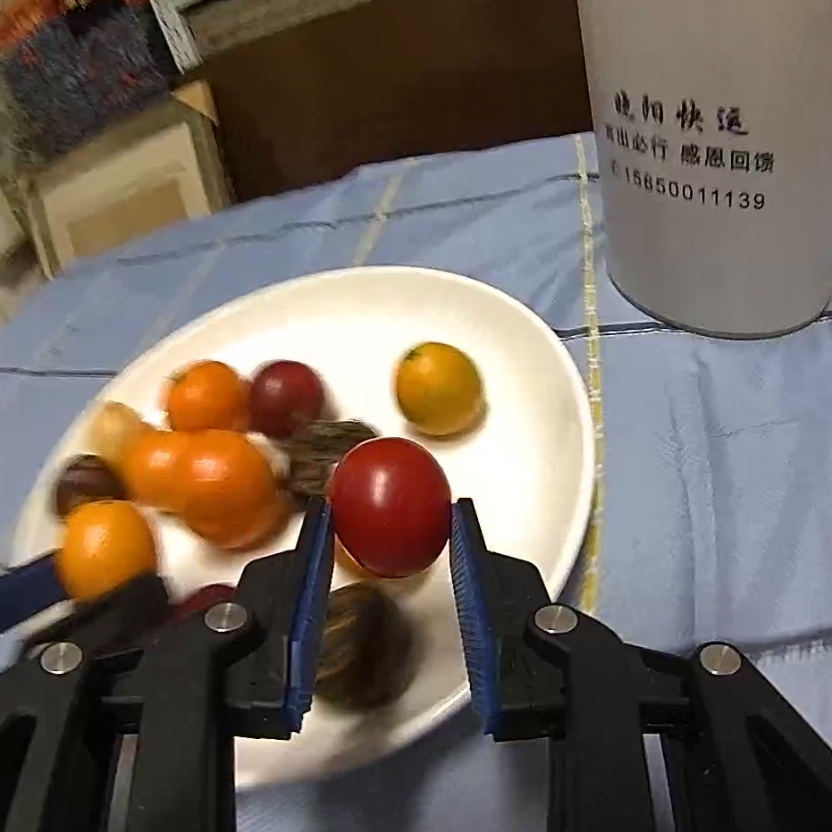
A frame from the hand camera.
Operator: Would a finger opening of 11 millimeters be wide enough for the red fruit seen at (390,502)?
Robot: Nope.
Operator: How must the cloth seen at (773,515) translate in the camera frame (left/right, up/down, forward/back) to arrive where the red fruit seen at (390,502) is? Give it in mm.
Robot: Left by 140 millimeters, up by 24 millimeters and back by 47 millimeters.
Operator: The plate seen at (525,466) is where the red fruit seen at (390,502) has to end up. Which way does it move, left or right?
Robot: Right.
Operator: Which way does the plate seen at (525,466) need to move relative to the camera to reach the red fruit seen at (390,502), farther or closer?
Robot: Closer.
